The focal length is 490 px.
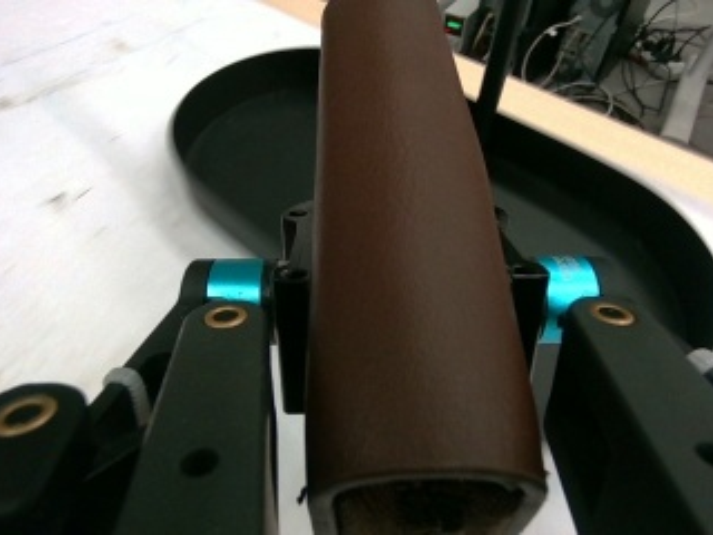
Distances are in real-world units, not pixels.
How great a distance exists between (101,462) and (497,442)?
0.166 feet

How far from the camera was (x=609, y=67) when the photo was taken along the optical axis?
1.505 m

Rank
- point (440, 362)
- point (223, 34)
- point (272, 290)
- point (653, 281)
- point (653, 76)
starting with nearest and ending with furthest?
point (440, 362)
point (272, 290)
point (653, 281)
point (223, 34)
point (653, 76)

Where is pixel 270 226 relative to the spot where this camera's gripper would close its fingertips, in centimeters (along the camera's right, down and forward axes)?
(-5.3, -2.8, 14.5)

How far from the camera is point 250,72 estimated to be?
0.312m

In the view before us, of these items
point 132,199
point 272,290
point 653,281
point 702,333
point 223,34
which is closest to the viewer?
point 272,290

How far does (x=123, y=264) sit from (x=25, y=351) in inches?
2.25

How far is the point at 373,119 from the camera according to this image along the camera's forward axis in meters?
0.098

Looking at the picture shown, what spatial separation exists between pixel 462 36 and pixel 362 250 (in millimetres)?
1582

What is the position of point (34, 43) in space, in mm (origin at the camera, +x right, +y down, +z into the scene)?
(-258, -179, 382)

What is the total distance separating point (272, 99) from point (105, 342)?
19.5 centimetres

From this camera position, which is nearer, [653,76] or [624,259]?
[624,259]

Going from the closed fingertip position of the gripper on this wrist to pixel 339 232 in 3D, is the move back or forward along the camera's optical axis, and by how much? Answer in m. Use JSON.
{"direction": "back", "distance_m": 0.026}

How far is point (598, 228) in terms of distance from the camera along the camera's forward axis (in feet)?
0.841

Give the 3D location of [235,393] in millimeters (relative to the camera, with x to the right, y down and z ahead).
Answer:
(-15, 16, 60)

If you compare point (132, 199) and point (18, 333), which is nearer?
point (18, 333)

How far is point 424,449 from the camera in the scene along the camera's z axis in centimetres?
6.2

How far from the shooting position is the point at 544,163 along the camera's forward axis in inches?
10.64

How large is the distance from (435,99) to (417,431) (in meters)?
0.069

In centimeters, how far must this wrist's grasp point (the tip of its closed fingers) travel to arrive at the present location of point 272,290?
3.2

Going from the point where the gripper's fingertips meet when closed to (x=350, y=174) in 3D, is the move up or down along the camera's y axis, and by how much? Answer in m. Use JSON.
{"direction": "up", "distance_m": 0.024}

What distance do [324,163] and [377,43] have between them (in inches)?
1.46

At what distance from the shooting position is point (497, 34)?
234mm

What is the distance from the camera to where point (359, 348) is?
0.073m

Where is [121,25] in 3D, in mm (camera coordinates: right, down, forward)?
(-198, -204, 403)

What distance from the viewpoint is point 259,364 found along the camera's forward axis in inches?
2.56

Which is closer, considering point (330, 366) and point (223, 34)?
point (330, 366)
